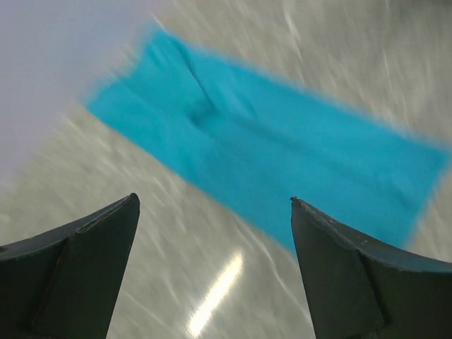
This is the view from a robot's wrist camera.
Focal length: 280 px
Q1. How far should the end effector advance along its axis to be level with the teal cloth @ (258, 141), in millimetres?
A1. 263 millimetres

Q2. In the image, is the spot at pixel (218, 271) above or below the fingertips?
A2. below

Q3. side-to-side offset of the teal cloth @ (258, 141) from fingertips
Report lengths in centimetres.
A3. 5.9 centimetres to the right

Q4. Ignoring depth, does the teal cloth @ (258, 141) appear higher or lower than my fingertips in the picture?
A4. higher

